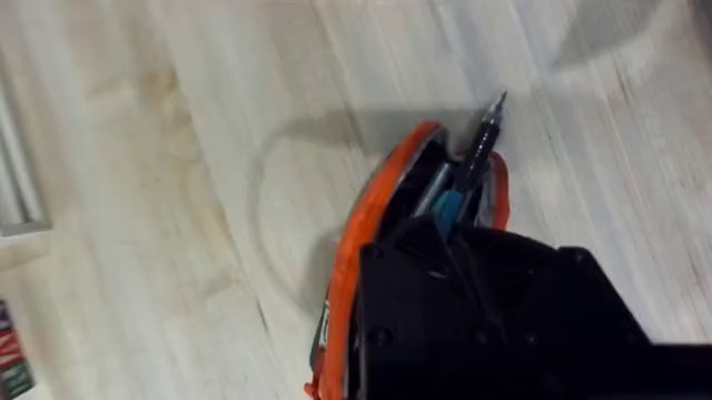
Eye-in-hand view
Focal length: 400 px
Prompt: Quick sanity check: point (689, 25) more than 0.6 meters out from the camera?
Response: no

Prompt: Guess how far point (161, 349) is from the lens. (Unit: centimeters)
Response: approx. 37.0 centimeters

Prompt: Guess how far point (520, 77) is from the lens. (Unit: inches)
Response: approx. 12.6 inches

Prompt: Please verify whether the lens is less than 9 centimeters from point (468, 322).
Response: no

